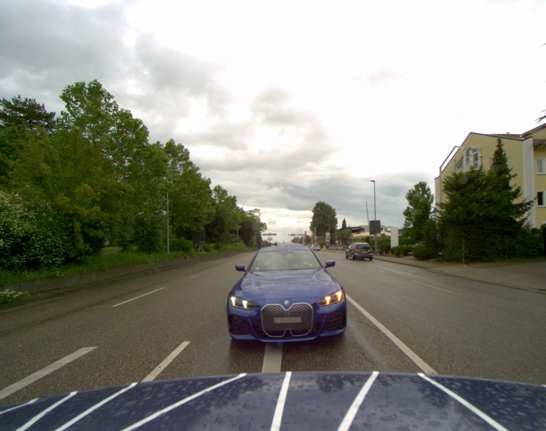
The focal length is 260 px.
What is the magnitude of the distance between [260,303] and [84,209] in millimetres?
11613

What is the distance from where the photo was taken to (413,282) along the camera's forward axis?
32.9 feet

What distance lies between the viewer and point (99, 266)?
13.0 m

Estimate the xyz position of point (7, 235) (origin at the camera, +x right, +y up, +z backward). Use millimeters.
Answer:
(-8660, -714, -9007)

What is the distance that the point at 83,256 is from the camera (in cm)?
1266

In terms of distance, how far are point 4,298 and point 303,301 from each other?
9389 mm

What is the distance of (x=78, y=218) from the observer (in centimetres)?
1127

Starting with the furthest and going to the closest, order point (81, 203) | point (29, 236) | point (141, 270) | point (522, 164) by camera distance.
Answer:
point (522, 164) → point (141, 270) → point (81, 203) → point (29, 236)

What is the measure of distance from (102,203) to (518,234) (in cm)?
2352

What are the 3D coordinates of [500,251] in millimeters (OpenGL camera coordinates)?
(13492, -2147, -14256)

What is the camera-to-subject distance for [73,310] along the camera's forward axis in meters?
7.58

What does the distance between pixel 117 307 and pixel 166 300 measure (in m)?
1.30

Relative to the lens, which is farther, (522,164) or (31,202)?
(522,164)

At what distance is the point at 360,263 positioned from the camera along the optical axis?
18666 millimetres

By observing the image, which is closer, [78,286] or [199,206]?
[78,286]

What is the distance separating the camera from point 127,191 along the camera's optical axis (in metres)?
13.3

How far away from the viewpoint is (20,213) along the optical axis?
33.0 ft

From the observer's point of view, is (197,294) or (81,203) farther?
(81,203)

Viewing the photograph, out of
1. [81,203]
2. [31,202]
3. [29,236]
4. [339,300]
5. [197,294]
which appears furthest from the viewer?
[81,203]

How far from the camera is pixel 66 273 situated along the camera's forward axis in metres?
11.0

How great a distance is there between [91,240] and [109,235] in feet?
2.40

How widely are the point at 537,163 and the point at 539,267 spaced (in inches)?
732

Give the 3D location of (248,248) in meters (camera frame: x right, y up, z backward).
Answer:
(-5.57, -8.20, -61.73)
